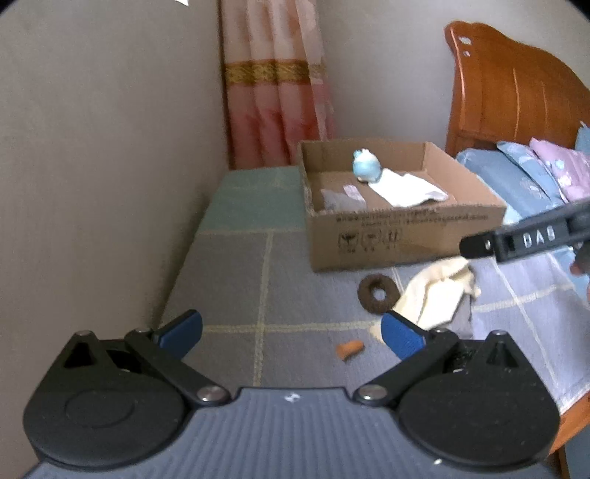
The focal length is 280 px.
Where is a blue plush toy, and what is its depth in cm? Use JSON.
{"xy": [365, 165], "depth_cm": 42.9}
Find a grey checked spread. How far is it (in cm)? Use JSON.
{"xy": [236, 272], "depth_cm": 31.3}
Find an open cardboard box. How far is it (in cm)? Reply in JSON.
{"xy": [401, 235], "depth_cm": 27.8}
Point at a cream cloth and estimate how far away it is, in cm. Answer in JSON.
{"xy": [438, 290], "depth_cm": 24.2}
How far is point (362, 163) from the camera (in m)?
0.431
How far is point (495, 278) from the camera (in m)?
0.278
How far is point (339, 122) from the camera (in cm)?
110.3
